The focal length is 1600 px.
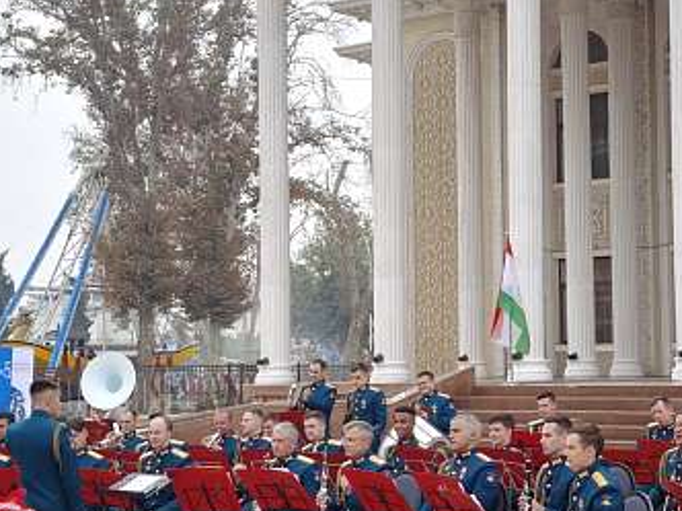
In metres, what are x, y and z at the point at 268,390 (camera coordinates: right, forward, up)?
(-1.19, 26.20, -2.21)

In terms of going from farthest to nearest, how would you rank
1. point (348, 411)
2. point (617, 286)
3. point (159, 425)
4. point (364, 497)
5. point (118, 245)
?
point (118, 245) > point (617, 286) > point (348, 411) > point (159, 425) > point (364, 497)

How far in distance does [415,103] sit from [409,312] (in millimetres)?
7452

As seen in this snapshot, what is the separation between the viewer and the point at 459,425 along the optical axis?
12.2m

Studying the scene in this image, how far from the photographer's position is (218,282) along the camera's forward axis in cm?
3927

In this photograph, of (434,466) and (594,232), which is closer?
(434,466)

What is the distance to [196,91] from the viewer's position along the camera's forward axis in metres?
39.8

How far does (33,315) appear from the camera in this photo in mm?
30855

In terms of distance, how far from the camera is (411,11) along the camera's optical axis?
3232 cm

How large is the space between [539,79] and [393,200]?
11.1 feet

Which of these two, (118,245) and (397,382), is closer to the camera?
(397,382)

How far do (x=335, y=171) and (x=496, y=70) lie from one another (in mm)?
15382

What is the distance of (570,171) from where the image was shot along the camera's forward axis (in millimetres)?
29192

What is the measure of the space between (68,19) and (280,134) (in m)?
13.9

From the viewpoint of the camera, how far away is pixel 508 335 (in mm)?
23314

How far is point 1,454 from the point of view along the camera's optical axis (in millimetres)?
16099

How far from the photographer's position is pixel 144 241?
38475 millimetres

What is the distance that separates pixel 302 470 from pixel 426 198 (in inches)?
748

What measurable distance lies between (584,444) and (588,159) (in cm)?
1951

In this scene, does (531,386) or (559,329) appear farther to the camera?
(559,329)

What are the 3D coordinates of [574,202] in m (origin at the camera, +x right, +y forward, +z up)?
(4.28, 29.29, 0.98)

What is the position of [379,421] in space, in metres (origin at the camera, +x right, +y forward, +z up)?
(0.49, 20.53, -2.14)

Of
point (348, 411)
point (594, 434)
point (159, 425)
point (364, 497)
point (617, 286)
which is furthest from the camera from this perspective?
point (617, 286)
